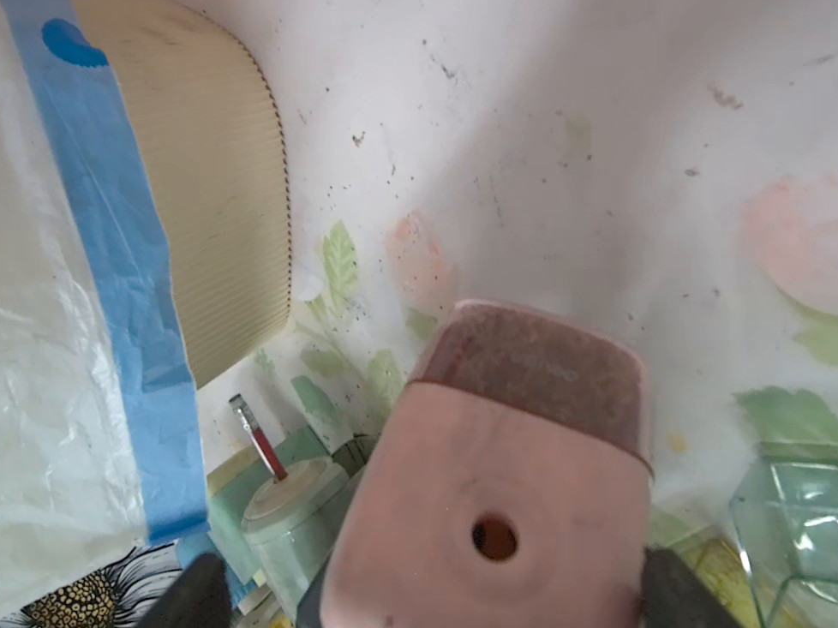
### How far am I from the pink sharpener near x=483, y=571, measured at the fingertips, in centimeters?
1.0 cm

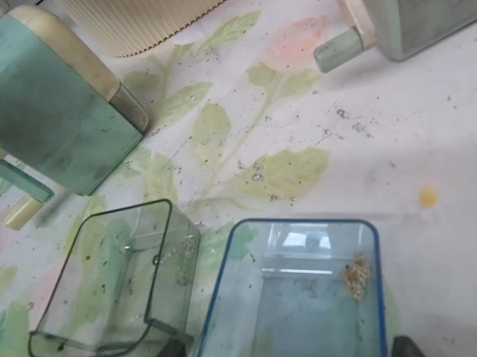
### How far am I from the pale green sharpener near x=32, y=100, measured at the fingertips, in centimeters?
15.9 cm

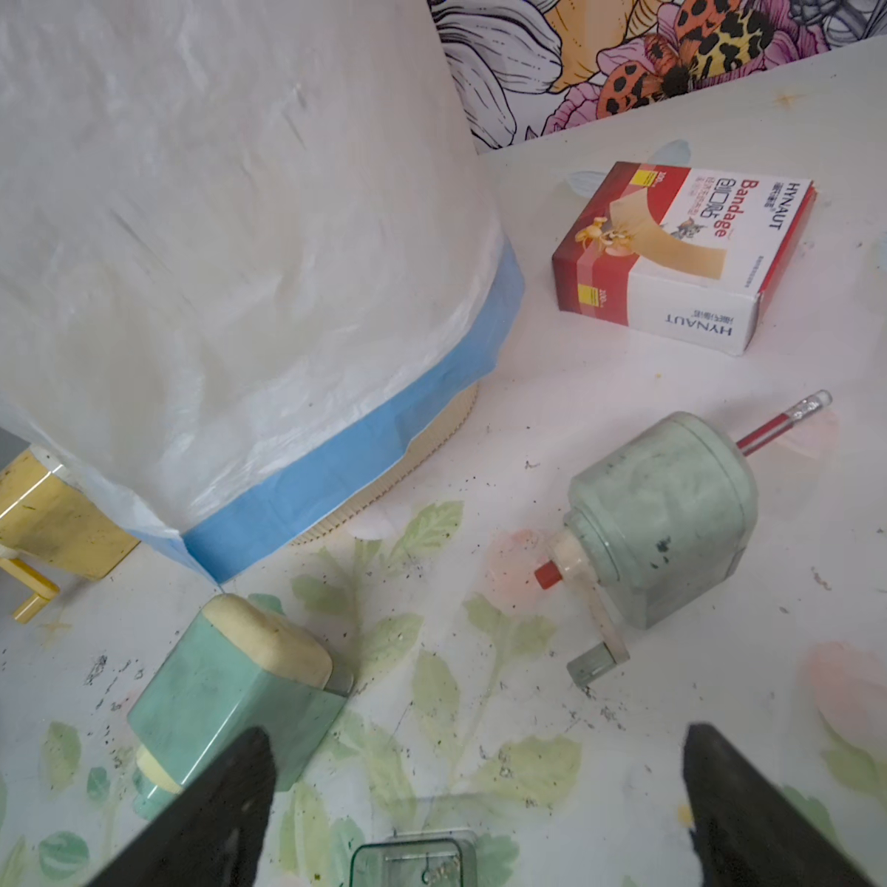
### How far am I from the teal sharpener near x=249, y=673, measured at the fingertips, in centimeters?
15.1 cm

